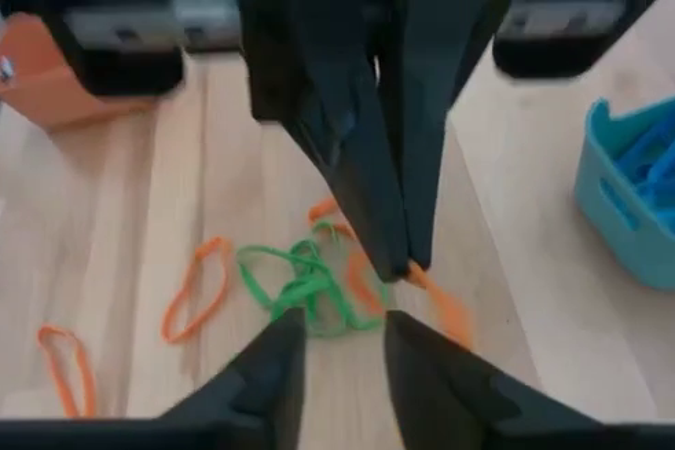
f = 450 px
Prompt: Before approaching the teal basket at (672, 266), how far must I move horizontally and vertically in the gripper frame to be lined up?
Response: 15.7 centimeters to the right, then 2.2 centimeters down

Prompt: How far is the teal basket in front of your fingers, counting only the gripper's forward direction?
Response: 9.1 centimeters

